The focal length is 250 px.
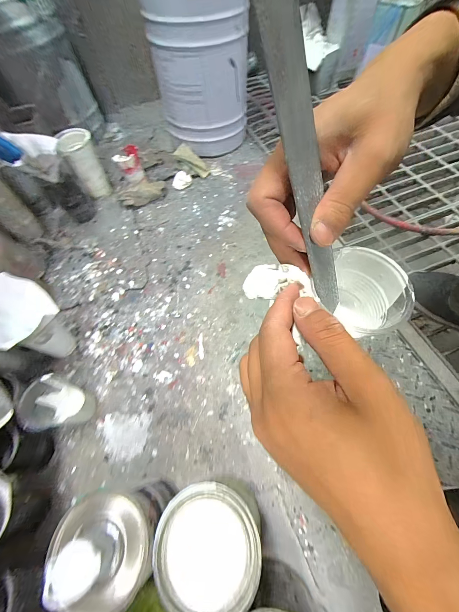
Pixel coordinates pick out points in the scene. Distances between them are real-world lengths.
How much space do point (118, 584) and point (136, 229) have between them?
63.6 centimetres

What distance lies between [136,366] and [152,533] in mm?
276

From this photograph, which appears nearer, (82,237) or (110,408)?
(110,408)

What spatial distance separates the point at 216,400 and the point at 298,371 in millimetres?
350

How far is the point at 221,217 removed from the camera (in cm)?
66.6

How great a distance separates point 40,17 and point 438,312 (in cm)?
111.1

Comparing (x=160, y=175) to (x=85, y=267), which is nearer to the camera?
(x=85, y=267)

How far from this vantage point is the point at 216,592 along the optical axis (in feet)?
0.78

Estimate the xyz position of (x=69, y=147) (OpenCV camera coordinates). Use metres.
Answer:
(-0.382, -0.379, 0.602)

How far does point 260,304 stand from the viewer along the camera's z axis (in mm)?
530

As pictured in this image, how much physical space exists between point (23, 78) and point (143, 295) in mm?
699

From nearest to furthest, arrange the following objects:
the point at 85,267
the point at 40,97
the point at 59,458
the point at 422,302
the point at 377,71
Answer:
the point at 377,71, the point at 59,458, the point at 422,302, the point at 85,267, the point at 40,97

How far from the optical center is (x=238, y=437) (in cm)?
41.7

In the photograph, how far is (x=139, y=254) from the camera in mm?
619

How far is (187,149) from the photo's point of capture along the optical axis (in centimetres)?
75.3

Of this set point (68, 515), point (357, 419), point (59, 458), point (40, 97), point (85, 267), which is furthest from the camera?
point (40, 97)

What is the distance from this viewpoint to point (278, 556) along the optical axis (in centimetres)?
33.4

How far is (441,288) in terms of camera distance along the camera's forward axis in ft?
1.59

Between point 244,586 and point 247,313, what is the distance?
38.5cm

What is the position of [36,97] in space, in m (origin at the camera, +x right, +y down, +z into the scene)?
(-0.556, -0.599, 0.724)

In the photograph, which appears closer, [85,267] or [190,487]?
[190,487]

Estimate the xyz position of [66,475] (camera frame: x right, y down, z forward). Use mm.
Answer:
(-264, 275, 409)

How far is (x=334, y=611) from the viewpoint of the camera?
0.31 metres
